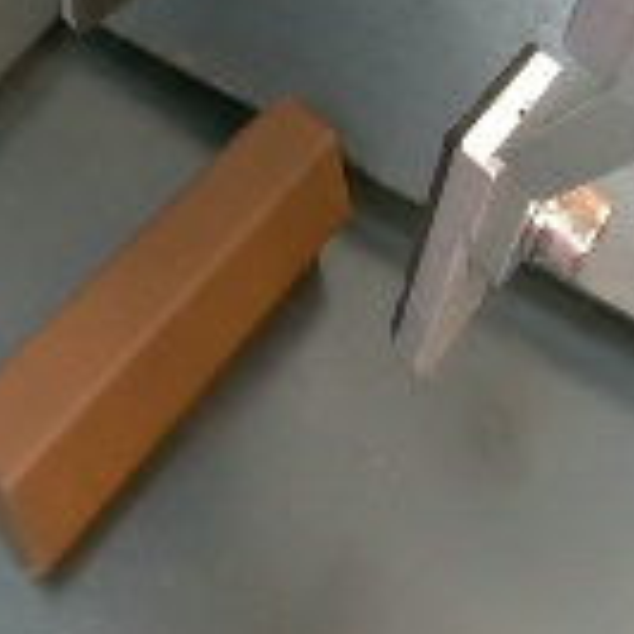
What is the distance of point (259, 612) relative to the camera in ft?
0.507

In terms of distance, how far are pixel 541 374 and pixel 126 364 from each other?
10.8 centimetres

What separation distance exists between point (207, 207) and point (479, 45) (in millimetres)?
83

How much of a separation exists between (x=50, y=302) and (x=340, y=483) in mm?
78

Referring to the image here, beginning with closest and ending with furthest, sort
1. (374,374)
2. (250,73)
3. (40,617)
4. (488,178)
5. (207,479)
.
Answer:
(488,178), (40,617), (207,479), (374,374), (250,73)

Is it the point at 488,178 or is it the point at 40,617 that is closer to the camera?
the point at 488,178

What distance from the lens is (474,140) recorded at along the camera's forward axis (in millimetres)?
117

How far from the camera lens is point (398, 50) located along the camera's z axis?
204 millimetres

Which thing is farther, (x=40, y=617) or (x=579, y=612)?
(x=579, y=612)

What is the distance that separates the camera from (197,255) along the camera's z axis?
0.157 m

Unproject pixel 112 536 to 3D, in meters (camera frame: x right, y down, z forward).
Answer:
(-0.044, 0.035, 0.156)

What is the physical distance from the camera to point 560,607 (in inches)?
6.65

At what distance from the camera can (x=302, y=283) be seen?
19.8cm

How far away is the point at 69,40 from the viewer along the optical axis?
22.8cm

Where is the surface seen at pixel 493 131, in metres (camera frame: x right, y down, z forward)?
(0.026, -0.021, 0.118)

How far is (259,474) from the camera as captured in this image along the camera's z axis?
170 millimetres

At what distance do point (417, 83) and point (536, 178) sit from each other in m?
0.095

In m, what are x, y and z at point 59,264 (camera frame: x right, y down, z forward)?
(-0.067, -0.010, 0.186)

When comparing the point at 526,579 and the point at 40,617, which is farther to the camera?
the point at 526,579

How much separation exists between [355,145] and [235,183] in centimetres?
4.9

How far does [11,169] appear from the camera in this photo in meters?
0.198

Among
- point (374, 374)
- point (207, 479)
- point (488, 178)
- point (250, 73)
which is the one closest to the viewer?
point (488, 178)

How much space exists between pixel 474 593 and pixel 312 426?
0.044m
